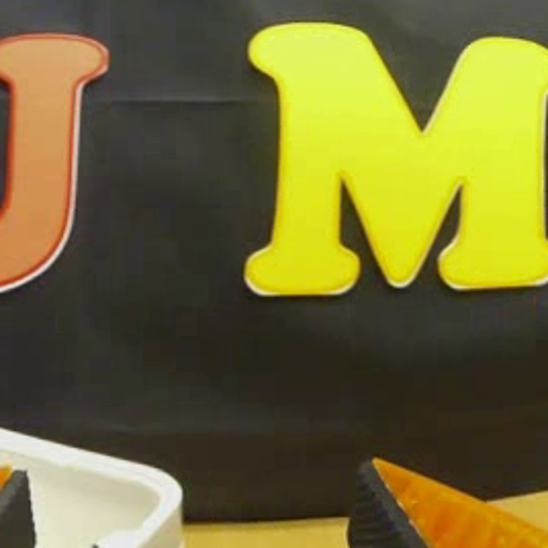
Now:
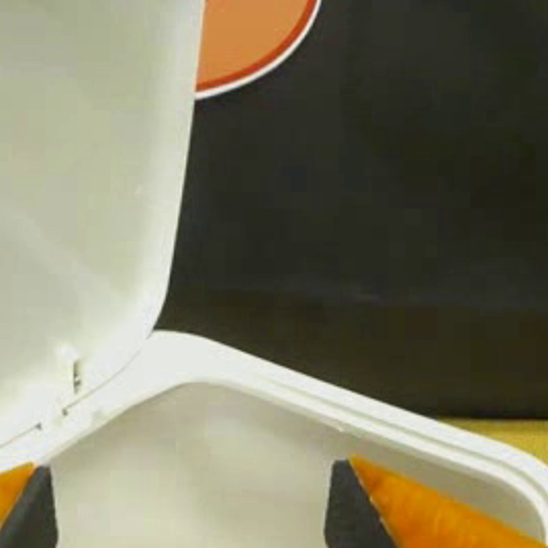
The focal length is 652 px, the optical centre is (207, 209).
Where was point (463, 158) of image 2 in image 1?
[169, 326]
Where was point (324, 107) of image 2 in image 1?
[70, 295]
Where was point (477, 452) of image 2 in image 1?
[121, 473]
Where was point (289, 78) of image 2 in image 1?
[48, 282]
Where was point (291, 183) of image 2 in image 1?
[52, 348]
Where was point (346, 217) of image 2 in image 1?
[92, 371]
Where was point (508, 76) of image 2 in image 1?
[196, 270]
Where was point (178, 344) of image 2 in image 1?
out of view
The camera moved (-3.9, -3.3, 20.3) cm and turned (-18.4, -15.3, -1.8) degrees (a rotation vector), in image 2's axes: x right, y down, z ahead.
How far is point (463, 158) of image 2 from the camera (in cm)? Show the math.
Match in image 1: (169, 326)
Lens distortion: too large to triangulate
Depth by eye ≈ 39.8 cm
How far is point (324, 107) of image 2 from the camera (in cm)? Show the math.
Match in image 1: (70, 295)
Lens distortion: too large to triangulate
Depth by eye ≈ 40.6 cm
